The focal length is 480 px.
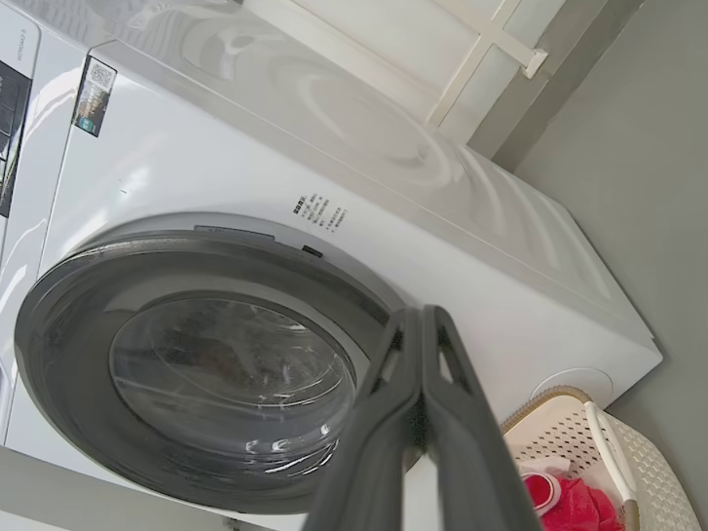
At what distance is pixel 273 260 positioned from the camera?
0.441m

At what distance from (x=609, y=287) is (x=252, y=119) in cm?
47.9

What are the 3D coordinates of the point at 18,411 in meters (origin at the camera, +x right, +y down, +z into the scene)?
(-0.421, 0.183, 0.646)

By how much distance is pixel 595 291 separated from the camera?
564 mm

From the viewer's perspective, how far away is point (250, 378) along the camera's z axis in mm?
670

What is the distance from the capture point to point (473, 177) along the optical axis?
64.1 centimetres

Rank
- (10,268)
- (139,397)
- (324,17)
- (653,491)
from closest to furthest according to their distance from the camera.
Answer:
(653,491) < (10,268) < (139,397) < (324,17)

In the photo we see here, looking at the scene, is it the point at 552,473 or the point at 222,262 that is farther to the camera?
the point at 552,473

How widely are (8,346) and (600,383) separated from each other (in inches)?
26.88

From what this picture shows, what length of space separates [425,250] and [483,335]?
130mm

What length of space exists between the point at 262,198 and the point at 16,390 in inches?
16.29

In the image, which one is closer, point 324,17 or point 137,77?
point 137,77

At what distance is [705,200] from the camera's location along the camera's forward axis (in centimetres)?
61.8

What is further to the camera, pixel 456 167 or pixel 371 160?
pixel 456 167

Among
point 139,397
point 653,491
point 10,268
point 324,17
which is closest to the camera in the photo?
point 653,491

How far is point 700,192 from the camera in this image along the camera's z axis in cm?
63.2

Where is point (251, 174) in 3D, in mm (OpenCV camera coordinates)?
(-94, -84, 451)

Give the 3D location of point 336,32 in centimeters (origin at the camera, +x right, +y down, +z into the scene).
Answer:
(-4.4, -56.9, 115.1)

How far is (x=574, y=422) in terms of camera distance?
1.743ft

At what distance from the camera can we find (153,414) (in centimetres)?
65.0

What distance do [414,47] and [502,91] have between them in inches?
9.70

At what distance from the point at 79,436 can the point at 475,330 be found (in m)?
0.494

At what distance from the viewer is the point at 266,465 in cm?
68.6
